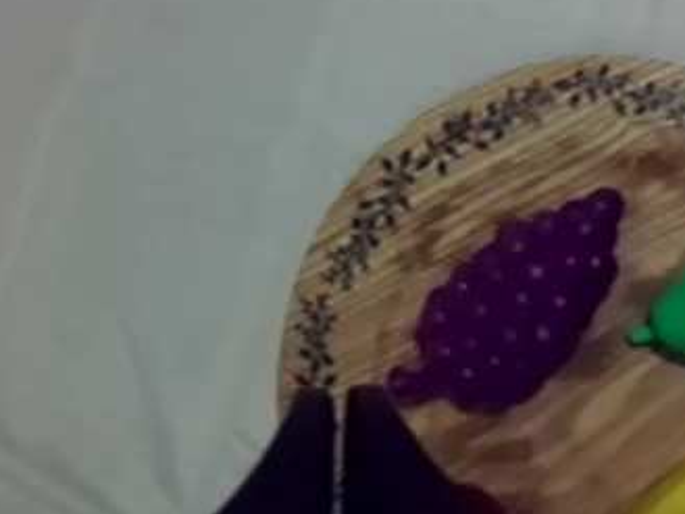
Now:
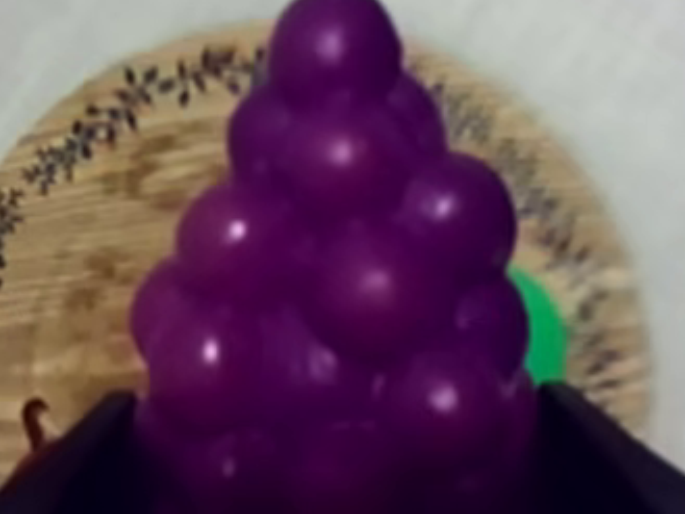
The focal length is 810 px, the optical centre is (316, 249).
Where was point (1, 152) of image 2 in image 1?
[292, 266]
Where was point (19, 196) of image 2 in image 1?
[326, 298]
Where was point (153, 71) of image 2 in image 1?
[406, 154]
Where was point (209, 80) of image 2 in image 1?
[457, 145]
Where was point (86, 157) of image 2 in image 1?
[374, 245]
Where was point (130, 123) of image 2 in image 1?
[402, 204]
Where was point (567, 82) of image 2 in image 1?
out of view
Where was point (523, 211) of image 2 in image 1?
out of view
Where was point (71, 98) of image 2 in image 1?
[342, 200]
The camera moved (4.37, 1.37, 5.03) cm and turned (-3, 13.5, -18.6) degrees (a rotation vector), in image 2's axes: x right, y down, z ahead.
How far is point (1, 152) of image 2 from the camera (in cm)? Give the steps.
Match in image 1: (292, 266)
Lens distortion: too large to triangulate
Depth by eye ≈ 38.6 cm
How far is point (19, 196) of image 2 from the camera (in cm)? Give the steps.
Match in image 1: (326, 298)
Lens distortion: too large to triangulate
Depth by eye ≈ 36.9 cm
